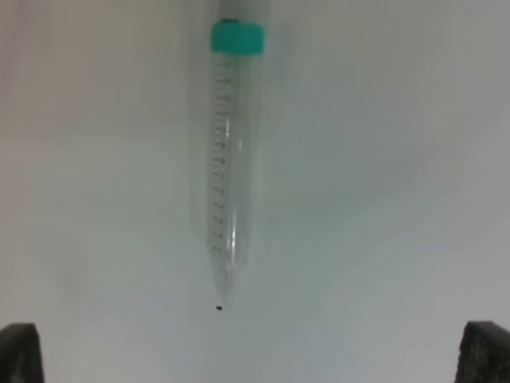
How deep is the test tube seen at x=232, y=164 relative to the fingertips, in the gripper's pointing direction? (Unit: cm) 13.1 centimeters
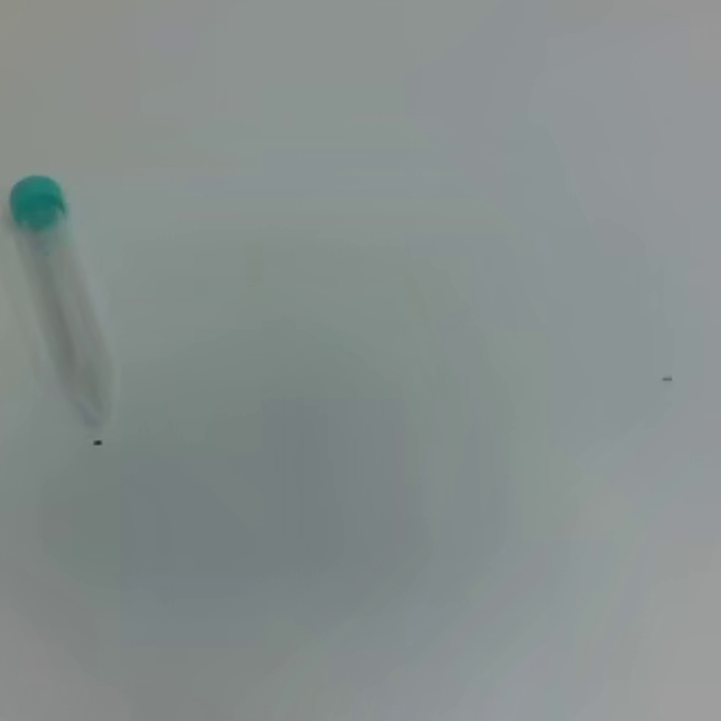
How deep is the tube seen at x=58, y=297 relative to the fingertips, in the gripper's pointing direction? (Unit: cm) 38.4 centimeters
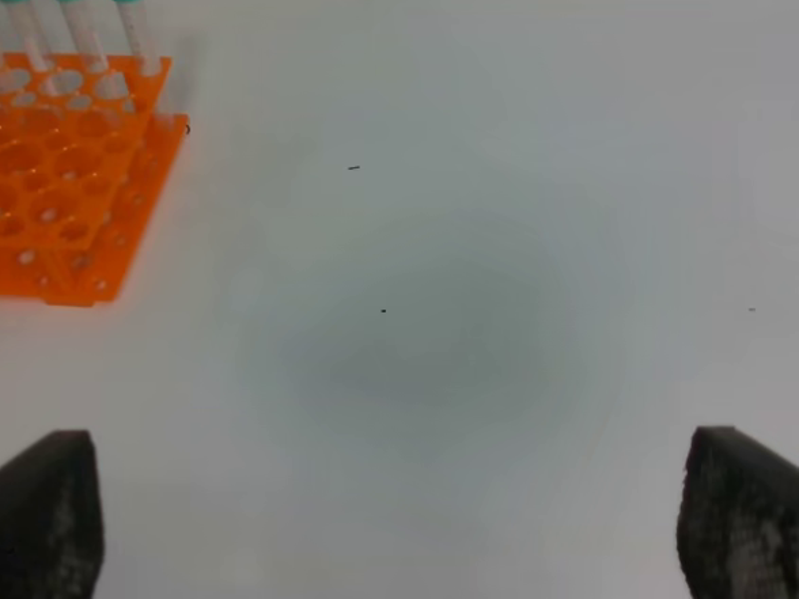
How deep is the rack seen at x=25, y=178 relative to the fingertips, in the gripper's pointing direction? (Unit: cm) 36.1 centimeters
